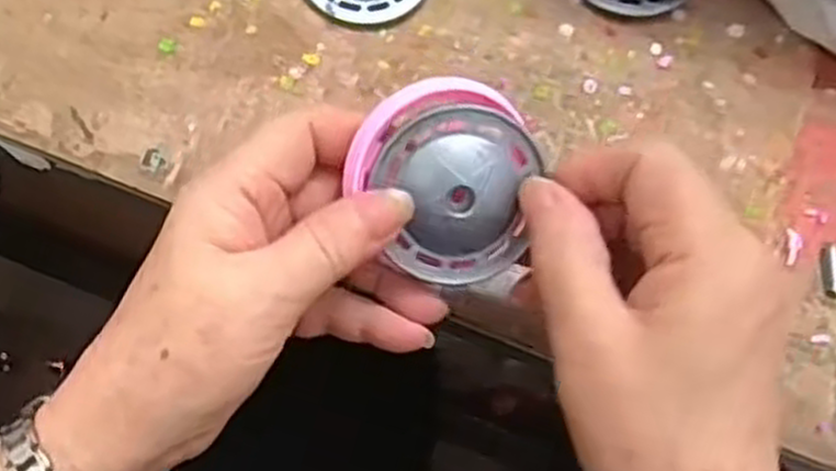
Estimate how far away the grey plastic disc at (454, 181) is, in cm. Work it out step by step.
Opposite edges: (452, 95), (452, 290)
Actual span ≈ 6.3 cm
Span in the image = 290 − 95 = 195 px
Focal length ≈ 880 px
Depth = focal length × actual span / span in the image = 880 × 6.3 / 195 = 28.4 cm
